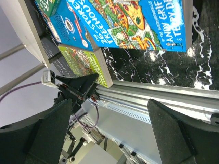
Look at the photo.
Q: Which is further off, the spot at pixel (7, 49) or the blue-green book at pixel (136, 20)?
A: The spot at pixel (7, 49)
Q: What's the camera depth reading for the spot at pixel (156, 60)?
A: Approx. 25.9 cm
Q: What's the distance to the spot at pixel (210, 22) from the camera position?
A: Approx. 16.6 cm
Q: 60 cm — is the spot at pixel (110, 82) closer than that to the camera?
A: Yes
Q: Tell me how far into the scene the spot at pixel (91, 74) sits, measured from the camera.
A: Approx. 40.6 cm
